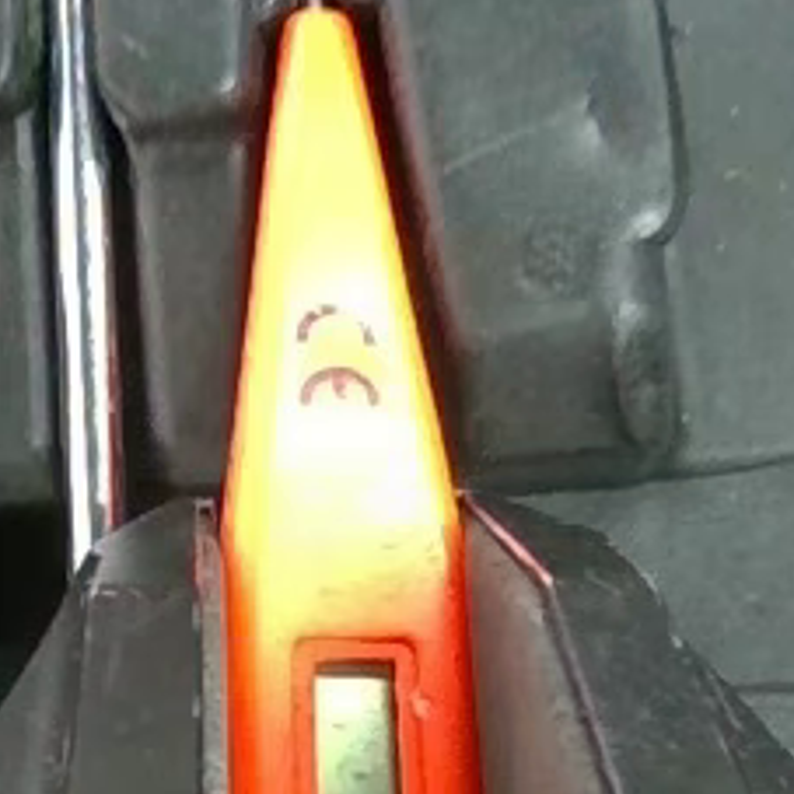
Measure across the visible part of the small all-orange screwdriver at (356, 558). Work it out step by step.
True size ≈ 1.5 cm
Edge pixels: (229, 560), (459, 557)
Size in the image = √((459 - 229)² + (560 - 557)²) = 230 px
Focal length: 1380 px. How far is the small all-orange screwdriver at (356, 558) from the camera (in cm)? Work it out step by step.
Depth = focal length × true size / size in the image = 1380 × 1.5 / 230 = 9.0 cm
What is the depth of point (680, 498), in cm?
10.9
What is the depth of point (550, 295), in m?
0.095
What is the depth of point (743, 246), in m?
0.113
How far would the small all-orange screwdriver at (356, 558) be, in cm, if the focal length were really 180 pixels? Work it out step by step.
Depth = focal length × true size / size in the image = 180 × 1.5 / 230 = 1.2 cm
